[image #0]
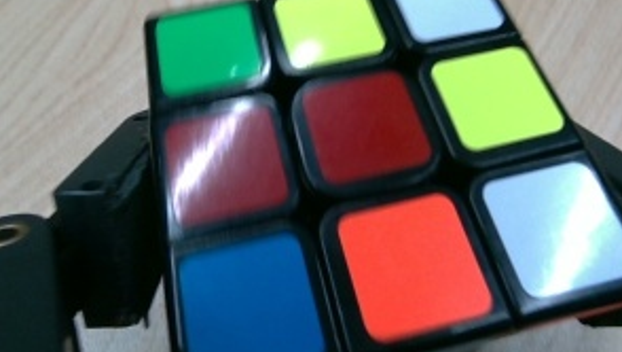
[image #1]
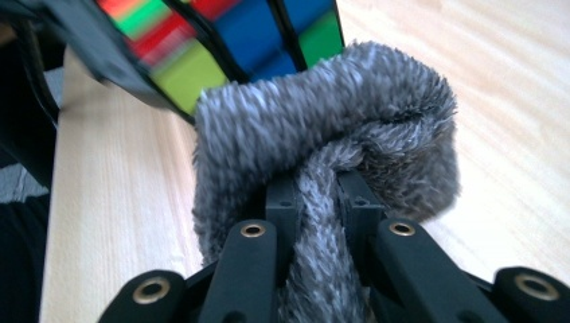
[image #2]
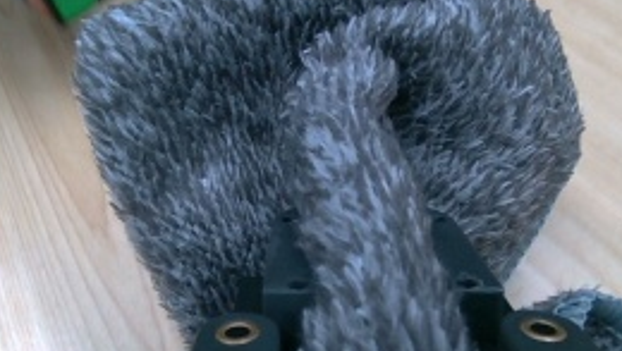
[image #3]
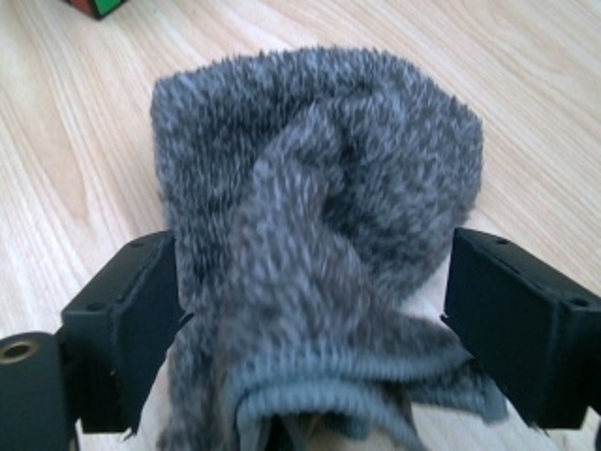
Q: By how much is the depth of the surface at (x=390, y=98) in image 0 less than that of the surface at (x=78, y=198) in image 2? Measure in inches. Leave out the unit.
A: 4.4
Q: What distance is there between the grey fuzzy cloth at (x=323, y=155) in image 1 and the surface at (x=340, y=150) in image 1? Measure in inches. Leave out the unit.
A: 0.2
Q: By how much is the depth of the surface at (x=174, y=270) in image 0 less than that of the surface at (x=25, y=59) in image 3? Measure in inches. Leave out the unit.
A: 4.8
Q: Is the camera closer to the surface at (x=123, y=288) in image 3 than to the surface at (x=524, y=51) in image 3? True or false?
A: True
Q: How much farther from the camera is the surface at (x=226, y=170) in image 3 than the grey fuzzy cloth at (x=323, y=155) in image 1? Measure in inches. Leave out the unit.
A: 2.5
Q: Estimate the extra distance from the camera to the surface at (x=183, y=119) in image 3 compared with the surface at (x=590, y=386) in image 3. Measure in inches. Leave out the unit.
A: 2.9
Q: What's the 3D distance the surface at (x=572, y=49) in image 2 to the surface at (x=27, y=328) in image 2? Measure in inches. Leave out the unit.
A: 9.5
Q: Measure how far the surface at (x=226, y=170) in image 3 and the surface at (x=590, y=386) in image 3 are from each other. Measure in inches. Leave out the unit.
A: 4.7
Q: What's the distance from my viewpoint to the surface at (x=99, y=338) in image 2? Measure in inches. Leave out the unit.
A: 6.0
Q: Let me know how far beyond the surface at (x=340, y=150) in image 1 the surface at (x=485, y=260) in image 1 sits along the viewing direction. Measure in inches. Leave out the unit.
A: 3.1
